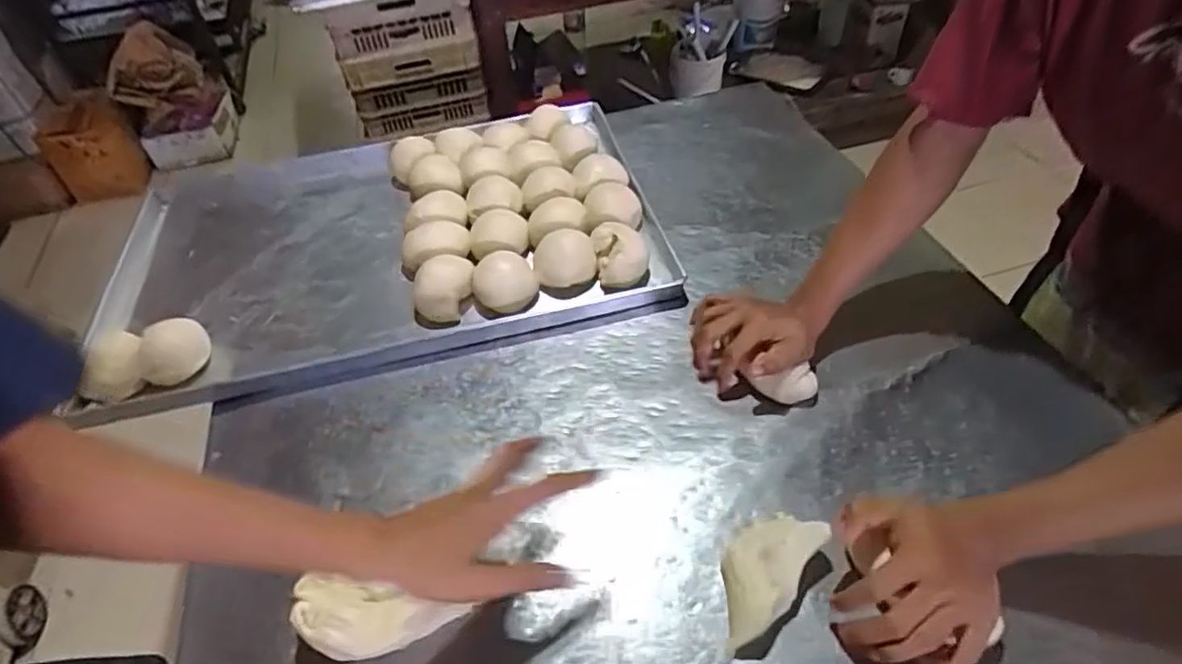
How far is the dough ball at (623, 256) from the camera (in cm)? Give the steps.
Edges: (619, 222), (619, 290)
True span ≈ 8.6 cm
Span in pixels = 290 - 222 = 68 px
Focal length ≈ 640 px
Depth = focal length × true span / span in pixels = 640 × 8.6 / 68 = 80.9 cm
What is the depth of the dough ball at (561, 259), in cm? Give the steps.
Edges: (532, 261), (597, 261)
True span ≈ 8.1 cm
Span in pixels = 597 - 532 = 65 px
Depth = focal length × true span / span in pixels = 640 × 8.1 / 65 = 79.8 cm
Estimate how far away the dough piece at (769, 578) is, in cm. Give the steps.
Edges: (792, 515), (733, 656)
True span ≈ 12.8 cm
Span in pixels = √((792 - 733)² + (656 - 515)²) = 153 px
Depth = focal length × true span / span in pixels = 640 × 12.8 / 153 = 53.5 cm
